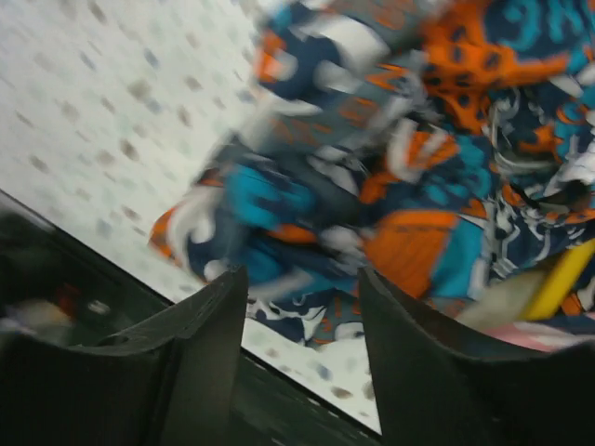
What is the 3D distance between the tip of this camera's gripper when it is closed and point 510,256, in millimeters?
197

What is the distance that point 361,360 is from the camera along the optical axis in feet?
1.176

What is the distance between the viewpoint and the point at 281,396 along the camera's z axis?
38.0 cm

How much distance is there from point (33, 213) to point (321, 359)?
1.312 ft

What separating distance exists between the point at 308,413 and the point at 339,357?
0.070 m

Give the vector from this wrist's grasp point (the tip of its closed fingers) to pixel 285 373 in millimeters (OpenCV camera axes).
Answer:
(-18, 134, 231)

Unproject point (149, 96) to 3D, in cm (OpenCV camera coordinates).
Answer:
(-17.1, -14.5, 39.8)

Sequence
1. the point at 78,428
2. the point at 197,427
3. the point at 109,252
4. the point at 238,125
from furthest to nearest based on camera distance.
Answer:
the point at 109,252 → the point at 238,125 → the point at 197,427 → the point at 78,428

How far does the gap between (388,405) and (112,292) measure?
412 millimetres

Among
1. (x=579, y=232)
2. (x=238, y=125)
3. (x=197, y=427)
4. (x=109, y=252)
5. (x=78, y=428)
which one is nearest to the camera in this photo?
(x=78, y=428)

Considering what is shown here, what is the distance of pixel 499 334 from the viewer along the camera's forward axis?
261mm

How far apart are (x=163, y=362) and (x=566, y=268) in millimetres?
281

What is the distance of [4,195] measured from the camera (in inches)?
18.36

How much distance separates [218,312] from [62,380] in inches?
2.23

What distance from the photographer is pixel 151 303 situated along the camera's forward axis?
414 mm

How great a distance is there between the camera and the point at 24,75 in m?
0.442

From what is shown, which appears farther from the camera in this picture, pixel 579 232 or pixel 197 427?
pixel 579 232

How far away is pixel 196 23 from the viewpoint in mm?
376

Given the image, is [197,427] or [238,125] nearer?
[197,427]

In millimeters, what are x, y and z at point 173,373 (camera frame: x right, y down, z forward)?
(-24, 26, 65)

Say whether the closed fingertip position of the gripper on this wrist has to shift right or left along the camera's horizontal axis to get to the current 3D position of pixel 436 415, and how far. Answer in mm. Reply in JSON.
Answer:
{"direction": "right", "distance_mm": 24}

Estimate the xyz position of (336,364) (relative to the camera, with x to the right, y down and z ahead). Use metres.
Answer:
(0.031, 0.136, 0.366)

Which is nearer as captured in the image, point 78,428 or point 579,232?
point 78,428

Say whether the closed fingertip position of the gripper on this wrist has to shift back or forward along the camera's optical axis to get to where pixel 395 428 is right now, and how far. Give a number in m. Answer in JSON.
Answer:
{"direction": "back", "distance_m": 0.063}

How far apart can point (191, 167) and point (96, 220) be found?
14.4 centimetres

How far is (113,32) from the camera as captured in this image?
0.403 metres

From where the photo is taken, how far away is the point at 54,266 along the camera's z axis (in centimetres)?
42.0
